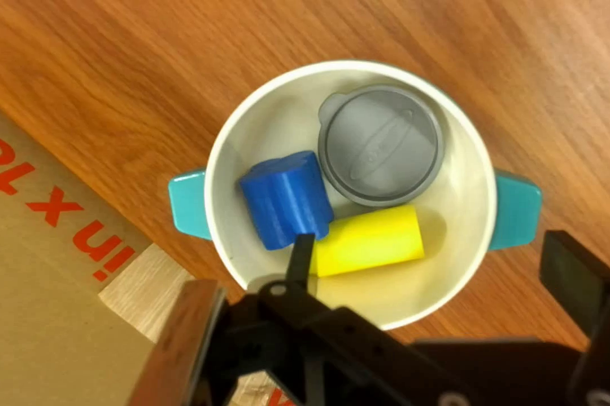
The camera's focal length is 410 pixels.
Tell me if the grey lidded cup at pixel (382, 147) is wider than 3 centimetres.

yes

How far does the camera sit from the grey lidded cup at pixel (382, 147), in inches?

Roughly 8.6 inches.

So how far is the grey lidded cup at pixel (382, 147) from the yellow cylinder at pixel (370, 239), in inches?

About 1.9 inches.

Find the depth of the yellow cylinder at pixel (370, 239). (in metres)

Estimated at 0.212 metres.

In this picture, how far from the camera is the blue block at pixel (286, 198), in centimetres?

The camera is 20.0 centimetres from the blue block at pixel (286, 198).

